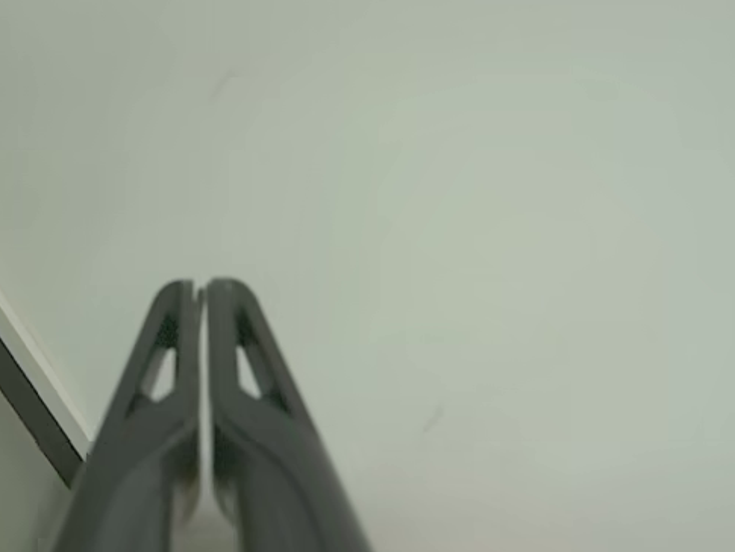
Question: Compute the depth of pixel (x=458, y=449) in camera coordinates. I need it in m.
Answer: 0.848 m

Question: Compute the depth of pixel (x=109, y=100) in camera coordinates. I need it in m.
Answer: 0.600 m

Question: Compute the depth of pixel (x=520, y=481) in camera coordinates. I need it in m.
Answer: 0.880 m

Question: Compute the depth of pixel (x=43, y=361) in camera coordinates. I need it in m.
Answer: 0.750 m

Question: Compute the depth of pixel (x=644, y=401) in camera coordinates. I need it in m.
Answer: 0.820 m

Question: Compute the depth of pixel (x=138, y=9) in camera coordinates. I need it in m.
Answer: 0.560 m

